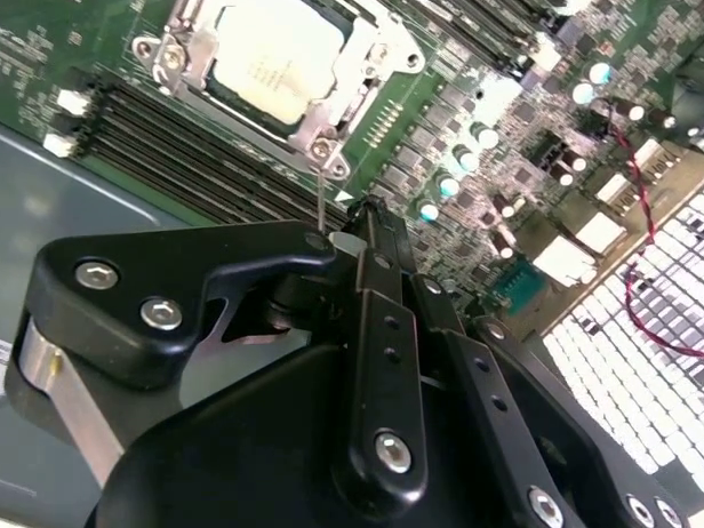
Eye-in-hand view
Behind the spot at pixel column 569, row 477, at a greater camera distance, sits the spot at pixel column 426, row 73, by 9.6 cm.
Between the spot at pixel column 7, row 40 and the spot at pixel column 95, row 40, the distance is 3.6 cm.
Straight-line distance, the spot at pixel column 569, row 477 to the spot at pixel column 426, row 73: 15.7 cm.
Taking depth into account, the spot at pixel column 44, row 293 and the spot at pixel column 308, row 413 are 4.6 cm apart.
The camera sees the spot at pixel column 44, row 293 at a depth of 7.0 cm.
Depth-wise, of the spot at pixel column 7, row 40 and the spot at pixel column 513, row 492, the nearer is the spot at pixel column 513, row 492.
